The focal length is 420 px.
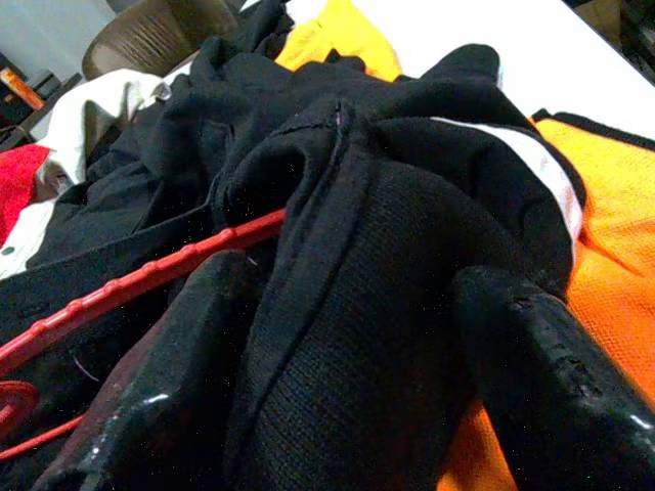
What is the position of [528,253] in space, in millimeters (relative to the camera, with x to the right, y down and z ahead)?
(57, 4, 117)

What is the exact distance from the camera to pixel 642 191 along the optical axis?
126mm

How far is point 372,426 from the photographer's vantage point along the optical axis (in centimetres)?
6.7

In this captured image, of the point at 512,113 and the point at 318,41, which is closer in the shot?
the point at 512,113

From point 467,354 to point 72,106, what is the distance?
16.78 inches

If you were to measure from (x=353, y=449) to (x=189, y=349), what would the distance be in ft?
0.097

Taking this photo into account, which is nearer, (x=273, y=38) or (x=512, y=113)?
(x=512, y=113)

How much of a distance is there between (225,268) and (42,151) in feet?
1.129

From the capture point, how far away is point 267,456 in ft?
0.203

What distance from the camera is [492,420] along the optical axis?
0.081m

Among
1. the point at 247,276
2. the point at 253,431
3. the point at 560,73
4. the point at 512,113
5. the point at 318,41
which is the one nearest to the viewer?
the point at 253,431

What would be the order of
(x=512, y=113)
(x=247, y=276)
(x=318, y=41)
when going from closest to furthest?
(x=247, y=276)
(x=512, y=113)
(x=318, y=41)

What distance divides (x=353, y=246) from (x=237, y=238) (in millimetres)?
51

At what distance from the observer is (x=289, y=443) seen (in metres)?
0.062

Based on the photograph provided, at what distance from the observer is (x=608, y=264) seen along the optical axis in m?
0.124

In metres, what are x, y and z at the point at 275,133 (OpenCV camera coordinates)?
(-0.013, -0.028, 0.107)

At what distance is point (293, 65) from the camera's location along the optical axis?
34.8cm

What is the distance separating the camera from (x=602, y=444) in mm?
54

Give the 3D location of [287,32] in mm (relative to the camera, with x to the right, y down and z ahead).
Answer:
(-41, -211, 415)

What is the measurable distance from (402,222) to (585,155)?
0.350 ft

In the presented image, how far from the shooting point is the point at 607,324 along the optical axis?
0.379 feet

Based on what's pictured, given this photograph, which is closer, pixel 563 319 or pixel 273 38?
pixel 563 319
